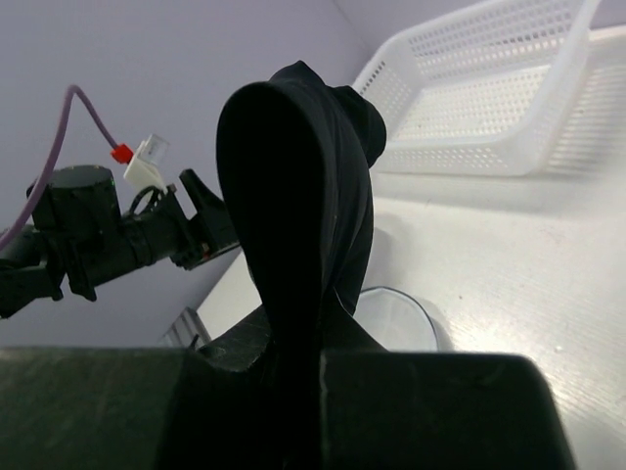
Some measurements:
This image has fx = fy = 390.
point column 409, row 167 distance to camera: 56.6 cm.
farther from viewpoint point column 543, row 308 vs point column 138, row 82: Point column 138, row 82.
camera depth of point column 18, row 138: 60.4 cm.
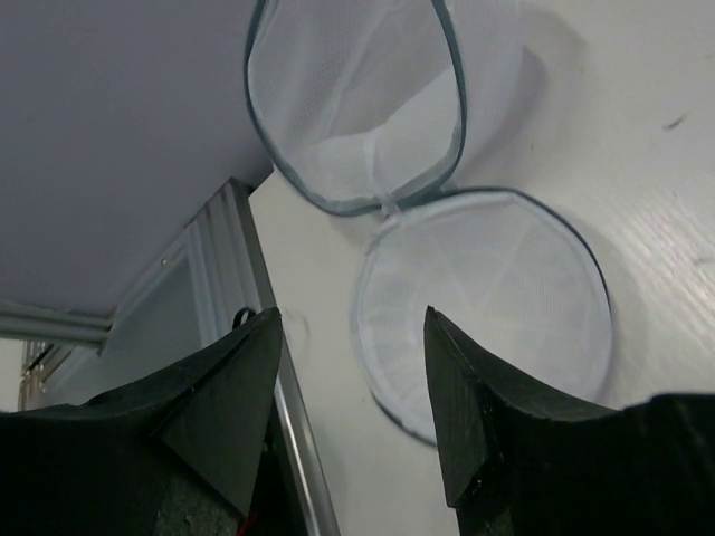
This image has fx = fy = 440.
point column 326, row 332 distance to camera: 35.5 cm.
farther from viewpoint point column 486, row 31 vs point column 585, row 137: Point column 585, row 137.
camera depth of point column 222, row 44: 37.7 cm.
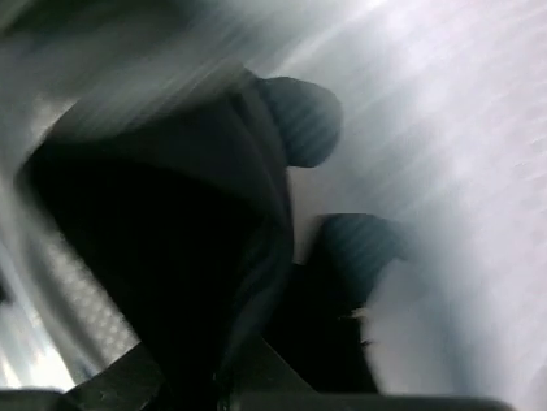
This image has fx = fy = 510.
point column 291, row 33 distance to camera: 24.4 cm.
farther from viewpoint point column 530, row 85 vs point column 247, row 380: Point column 530, row 85.
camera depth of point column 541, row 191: 18.9 cm.
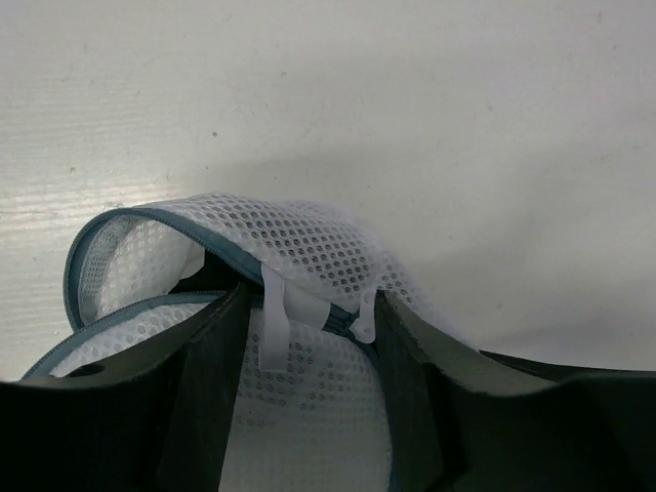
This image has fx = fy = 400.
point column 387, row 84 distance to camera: 29.4 cm.
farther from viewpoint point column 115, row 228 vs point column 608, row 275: Point column 608, row 275.
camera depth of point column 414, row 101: 30.0 cm.
